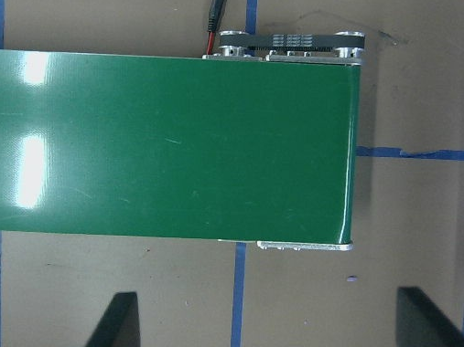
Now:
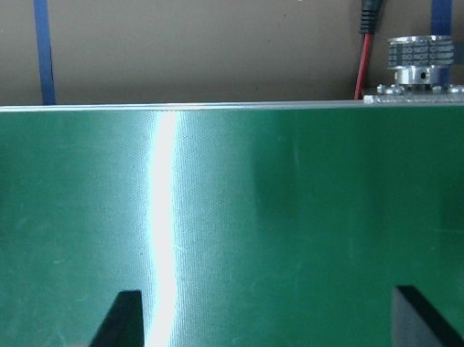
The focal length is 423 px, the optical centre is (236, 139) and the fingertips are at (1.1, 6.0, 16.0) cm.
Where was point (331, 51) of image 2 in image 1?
[191, 40]
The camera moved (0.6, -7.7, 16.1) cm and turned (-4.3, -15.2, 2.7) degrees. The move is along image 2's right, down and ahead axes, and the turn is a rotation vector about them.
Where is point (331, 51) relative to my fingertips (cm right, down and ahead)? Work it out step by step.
In image 1: (191, 40)
Lens distortion: small
Corrected for the turn = (191, 40) rotated by (4.3, 15.2, -2.7) degrees = (299, 5)
Disparity in y = 5 - 51 = -46 px
Pixels from centre = 5 - 139 = -134 px
Depth = (focal length * move down - pixels from centre * move ahead) / disparity = (423 * (-7.7) - (-134) * 16.1) / (-46) = (-3257.1 - (-2157.4)) / (-46) = -1099.7 / (-46) = 23.9 cm
Right of the camera = (x - centre x) * depth / focal length = (331 - 236) * 23.9 / 423 = 5.4 cm
Down from the camera = (y - centre y) * depth / focal length = (51 - 139) * 23.9 / 423 = -5.0 cm
Offset = (right, down, depth) - fingertips = (5.4, -5.0, 23.9) - (1.1, 6.0, 16.0) = (4.3, -11.0, 7.9) cm
Between the fingers? no
